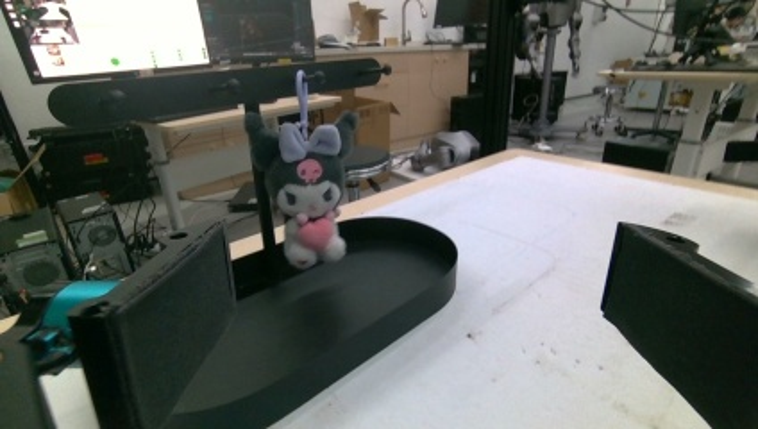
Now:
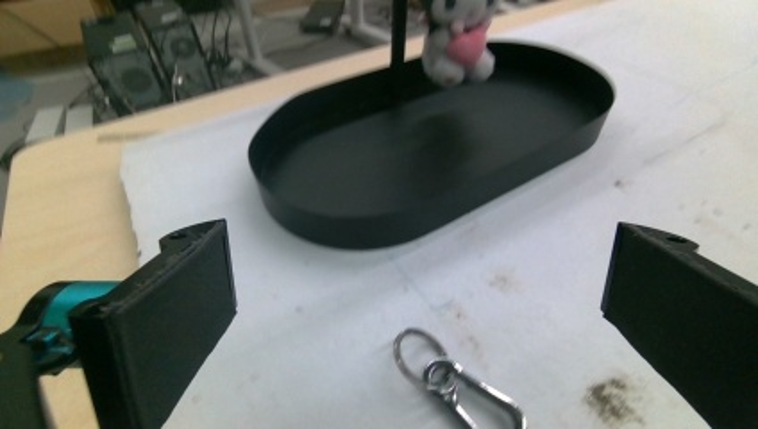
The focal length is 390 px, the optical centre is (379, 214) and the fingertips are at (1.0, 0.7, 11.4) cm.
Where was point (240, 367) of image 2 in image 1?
out of view
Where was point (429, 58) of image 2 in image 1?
[287, 242]
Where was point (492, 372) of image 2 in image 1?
out of view
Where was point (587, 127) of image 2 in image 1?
[438, 286]
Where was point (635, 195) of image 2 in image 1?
[485, 344]
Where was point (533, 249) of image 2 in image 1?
[388, 417]
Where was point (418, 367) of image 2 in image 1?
out of view
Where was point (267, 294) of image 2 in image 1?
out of view
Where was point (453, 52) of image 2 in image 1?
[302, 239]
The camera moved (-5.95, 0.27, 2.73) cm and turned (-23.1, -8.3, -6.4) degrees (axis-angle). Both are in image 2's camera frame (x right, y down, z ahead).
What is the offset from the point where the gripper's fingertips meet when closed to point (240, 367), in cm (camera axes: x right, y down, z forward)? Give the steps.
Match in image 1: out of view, so can't triangulate
Depth by eye ≈ 18.9 cm
Right of the camera = (x - centre x) · depth / focal length = (240 - 379) · 18.9 / 390 = -6.7 cm
Down from the camera = (y - centre y) · depth / focal length = (367 - 214) · 18.9 / 390 = 7.4 cm
From the fingertips = (right, down, depth) - fingertips = (-6.7, 7.4, 18.9) - (1.0, 0.7, 11.4) = (-7.7, 6.7, 7.5) cm
Between the fingers? no
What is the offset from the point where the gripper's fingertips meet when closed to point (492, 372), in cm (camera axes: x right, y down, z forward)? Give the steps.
Match in image 1: out of view, so can't triangulate
Depth by eye ≈ 18.4 cm
Right of the camera = (x - centre x) · depth / focal length = (492 - 379) · 18.4 / 390 = 5.3 cm
Down from the camera = (y - centre y) · depth / focal length = (372 - 214) · 18.4 / 390 = 7.5 cm
From the fingertips = (right, down, depth) - fingertips = (5.3, 7.5, 18.4) - (1.0, 0.7, 11.4) = (4.3, 6.8, 7.0) cm
Between the fingers? no
